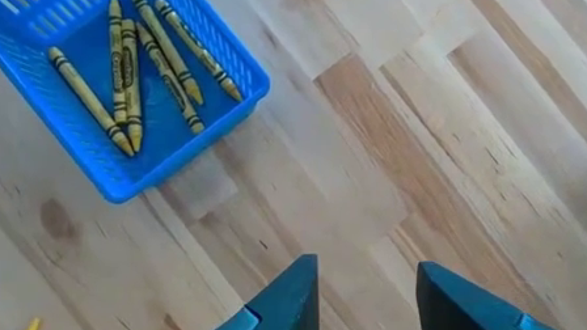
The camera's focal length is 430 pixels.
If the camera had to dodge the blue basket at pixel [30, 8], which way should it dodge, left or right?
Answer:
right
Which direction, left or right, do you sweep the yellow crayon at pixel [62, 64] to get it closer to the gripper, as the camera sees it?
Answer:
right
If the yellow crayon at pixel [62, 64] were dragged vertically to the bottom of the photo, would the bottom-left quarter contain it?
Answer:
yes
